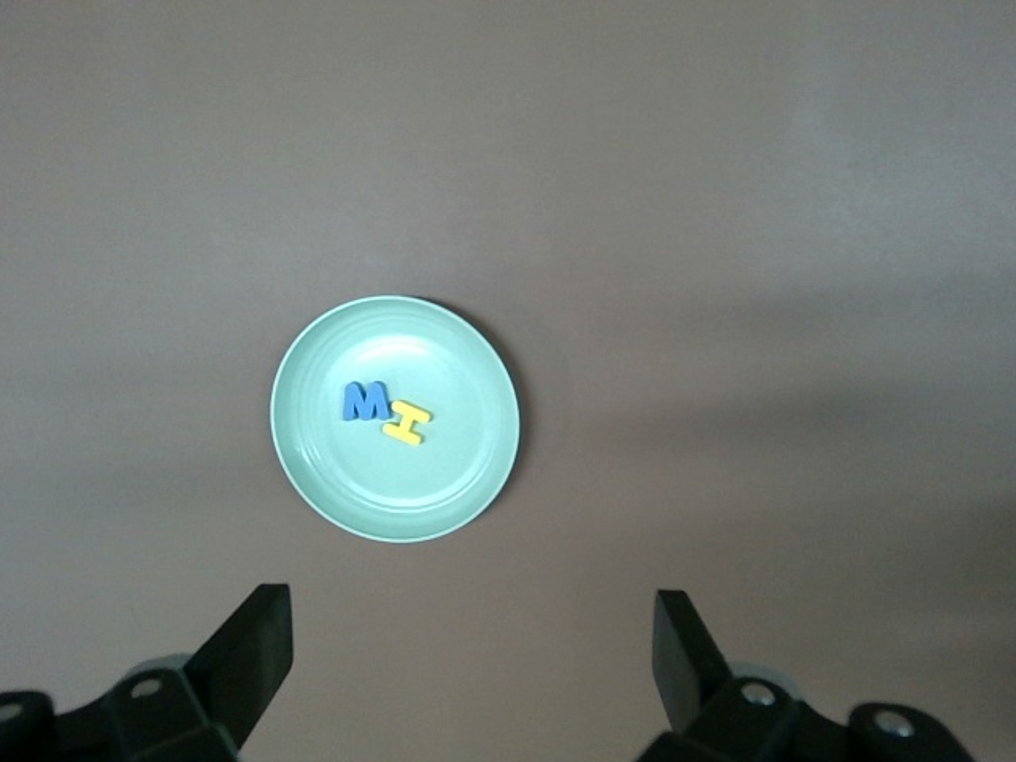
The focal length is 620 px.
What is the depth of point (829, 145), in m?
0.45
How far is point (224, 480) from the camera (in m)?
0.53
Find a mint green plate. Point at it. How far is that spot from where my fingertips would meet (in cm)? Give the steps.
Where the fingertips would meet: at (474, 620), depth ≈ 16.4 cm
Mint green plate: at (389, 491), depth ≈ 51.6 cm
Forward = object depth - fingertip depth = 51.6 - 16.4 = 35.2 cm
Right of the fingertips ≈ -9.3 cm
Down from the fingertips ≈ 2.5 cm
Total distance = √(forward² + right² + down²) = √(35.2² + (-9.3)² + 2.5²) = 36.5 cm
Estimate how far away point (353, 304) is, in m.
0.47
